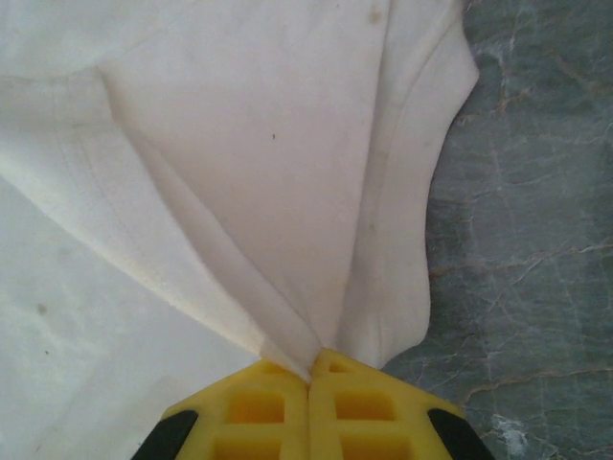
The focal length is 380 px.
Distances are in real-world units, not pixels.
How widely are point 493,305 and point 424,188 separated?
2.27 inches

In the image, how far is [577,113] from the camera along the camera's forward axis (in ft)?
0.49

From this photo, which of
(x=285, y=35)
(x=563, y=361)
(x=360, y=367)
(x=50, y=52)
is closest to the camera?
(x=360, y=367)

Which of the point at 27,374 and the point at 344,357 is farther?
the point at 27,374

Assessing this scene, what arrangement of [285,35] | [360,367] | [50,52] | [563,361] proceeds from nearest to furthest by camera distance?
[360,367] < [563,361] < [285,35] < [50,52]

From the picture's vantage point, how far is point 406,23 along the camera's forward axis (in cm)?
16.1

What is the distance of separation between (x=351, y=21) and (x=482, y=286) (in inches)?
5.11

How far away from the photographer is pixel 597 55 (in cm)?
14.6

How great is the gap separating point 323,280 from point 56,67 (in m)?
0.20

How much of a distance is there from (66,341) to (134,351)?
0.168ft

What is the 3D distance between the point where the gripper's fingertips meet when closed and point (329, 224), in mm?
87

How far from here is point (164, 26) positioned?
19.9 cm

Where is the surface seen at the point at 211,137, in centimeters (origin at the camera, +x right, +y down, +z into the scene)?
(-5.0, -4.5, 18.9)

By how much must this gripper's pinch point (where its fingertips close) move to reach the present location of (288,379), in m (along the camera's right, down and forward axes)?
(-0.005, -0.005, -0.018)

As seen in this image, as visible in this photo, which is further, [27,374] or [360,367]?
[27,374]

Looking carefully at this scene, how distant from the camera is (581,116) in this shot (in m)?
0.15

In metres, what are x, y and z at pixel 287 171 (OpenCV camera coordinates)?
(-0.011, -0.027, 0.179)

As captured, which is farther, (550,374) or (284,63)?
(284,63)

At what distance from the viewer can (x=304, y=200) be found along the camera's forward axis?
17.7 cm

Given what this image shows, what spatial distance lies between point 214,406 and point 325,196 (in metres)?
0.12

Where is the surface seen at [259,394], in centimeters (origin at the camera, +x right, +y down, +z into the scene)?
(-1.0, 3.2, 7.1)

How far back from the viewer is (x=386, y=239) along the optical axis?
0.545 ft

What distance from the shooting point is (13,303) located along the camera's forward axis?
24.0cm

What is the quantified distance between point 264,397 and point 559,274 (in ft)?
0.45

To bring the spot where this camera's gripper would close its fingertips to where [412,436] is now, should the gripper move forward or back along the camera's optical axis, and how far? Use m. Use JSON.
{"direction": "back", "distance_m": 0.036}

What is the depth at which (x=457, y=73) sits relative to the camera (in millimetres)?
159

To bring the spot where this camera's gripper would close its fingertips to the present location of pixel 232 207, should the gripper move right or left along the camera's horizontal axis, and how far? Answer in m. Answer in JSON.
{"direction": "left", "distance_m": 0.039}
